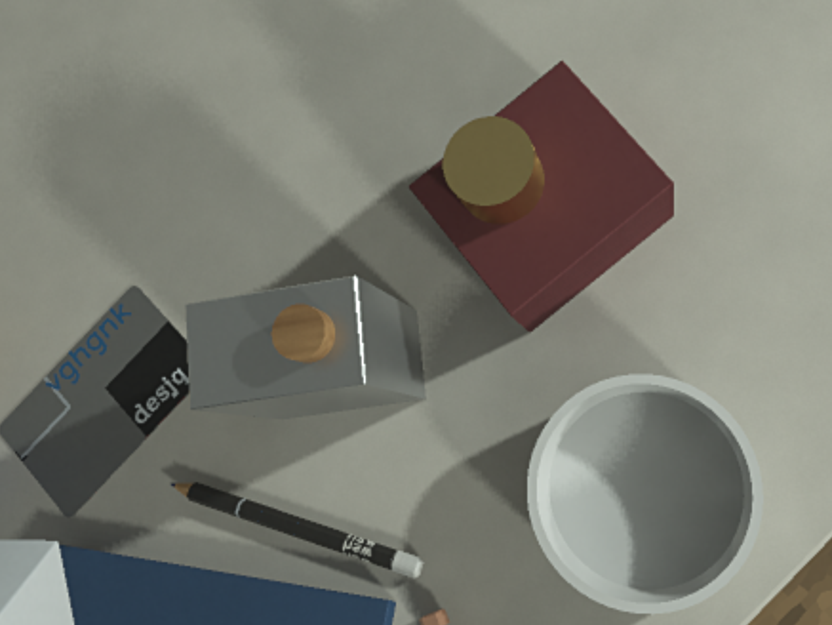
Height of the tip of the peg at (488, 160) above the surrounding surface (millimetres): 24
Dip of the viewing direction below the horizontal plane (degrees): 71
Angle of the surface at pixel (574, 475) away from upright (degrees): 90
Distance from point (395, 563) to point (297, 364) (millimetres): 95
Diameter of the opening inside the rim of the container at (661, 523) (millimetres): 72
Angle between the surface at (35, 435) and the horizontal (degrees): 0
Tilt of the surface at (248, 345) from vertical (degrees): 90
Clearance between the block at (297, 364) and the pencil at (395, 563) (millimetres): 33
